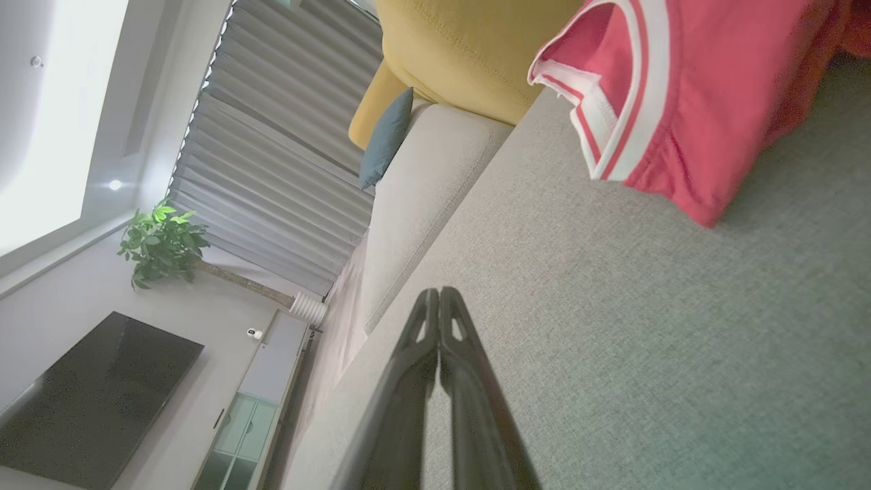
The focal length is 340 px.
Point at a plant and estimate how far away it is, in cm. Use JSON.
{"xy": [163, 245], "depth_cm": 305.2}
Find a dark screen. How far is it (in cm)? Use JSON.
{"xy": [94, 387], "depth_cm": 210.7}
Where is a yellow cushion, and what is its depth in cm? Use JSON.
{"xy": [463, 47], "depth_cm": 49.4}
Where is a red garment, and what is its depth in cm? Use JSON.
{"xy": [714, 102], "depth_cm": 13.3}
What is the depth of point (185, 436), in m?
2.264
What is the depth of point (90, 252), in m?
2.959
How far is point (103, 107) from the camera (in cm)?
258.9
